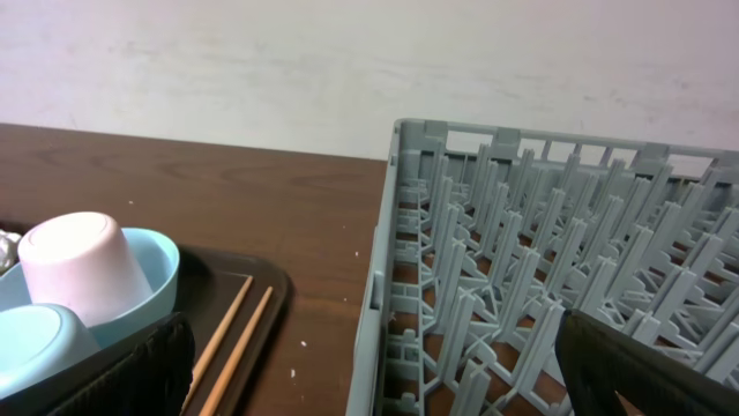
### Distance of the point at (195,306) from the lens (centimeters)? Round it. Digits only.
32

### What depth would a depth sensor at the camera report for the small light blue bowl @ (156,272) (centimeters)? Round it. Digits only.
31

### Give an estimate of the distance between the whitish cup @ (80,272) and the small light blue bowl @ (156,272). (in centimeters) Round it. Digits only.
7

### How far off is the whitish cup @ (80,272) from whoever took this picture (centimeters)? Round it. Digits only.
24

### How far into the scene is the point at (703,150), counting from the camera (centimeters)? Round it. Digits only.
44

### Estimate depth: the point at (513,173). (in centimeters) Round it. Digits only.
49

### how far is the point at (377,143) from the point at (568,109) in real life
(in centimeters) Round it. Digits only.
29

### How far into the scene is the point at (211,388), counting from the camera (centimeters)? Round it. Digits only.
25

